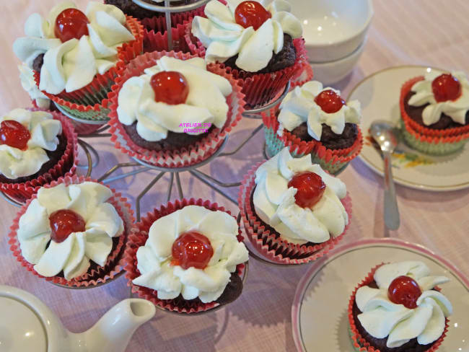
Which is the closer of the two, the cupcake with white frosting near (173, 108) or the metal spoon?

cupcake with white frosting

Estimate the camera's range to the red cherry on frosting near (192, 250). (in centimetres) Roughly is fine. Leave out the unit.

34

How wide must the gripper open to fit around the red cherry on frosting near (192, 250)? (in centimetres) Roughly is fine. Leave out the unit.

2

What does the cupcake paper liner near (184, 152) measure across? (in centimetres) Roughly is fine. Leave out the unit.

7

